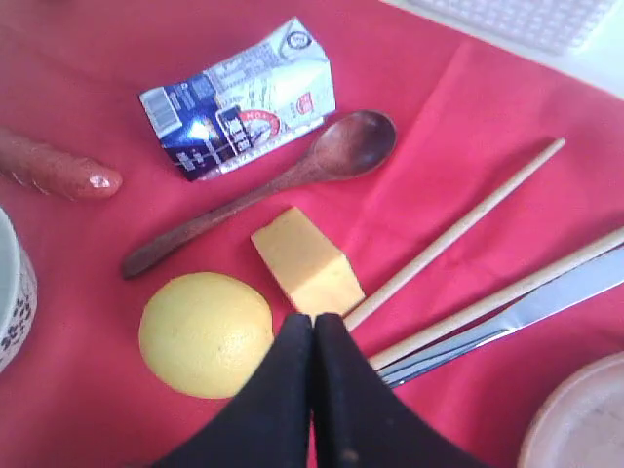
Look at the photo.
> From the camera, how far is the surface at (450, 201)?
27.8 centimetres
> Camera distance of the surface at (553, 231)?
26.6 centimetres
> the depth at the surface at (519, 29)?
30.8 centimetres
